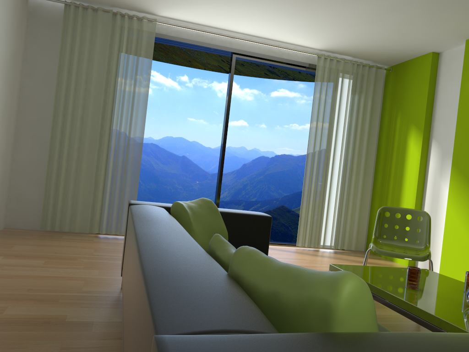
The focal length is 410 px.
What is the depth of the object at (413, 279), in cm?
236.2
